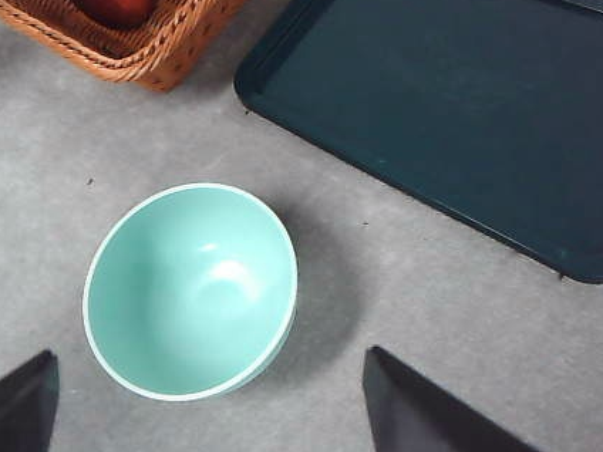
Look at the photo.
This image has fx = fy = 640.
Gripper needs to go left or right to reach the teal bowl @ (191, 289)?
Left.
would 60 cm of forward travel leave the gripper short of the teal bowl @ (191, 289)
Yes or no?
No.
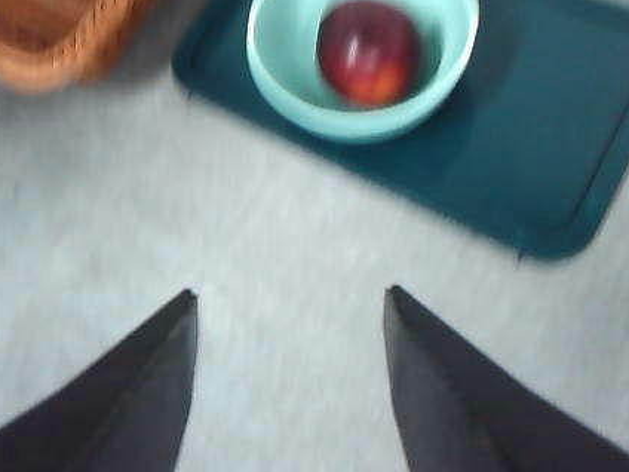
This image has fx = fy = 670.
would 40 cm of forward travel leave the gripper short of the teal bowl @ (285, 76)
Yes or no?
No.
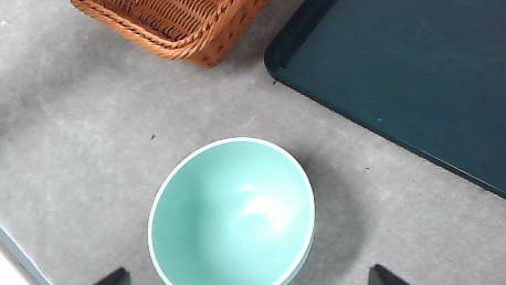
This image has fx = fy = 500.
would 10 cm of forward travel leave the gripper short of the bowl @ (230, 222)
Yes or no?
Yes.
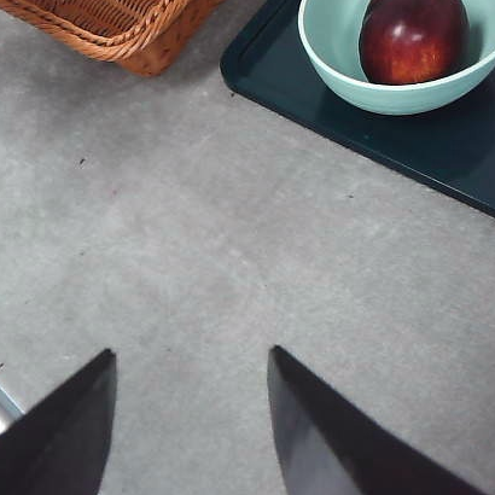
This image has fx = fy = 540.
would 50 cm of forward travel leave the gripper short of the plum @ (413, 29)
Yes or no?
No.
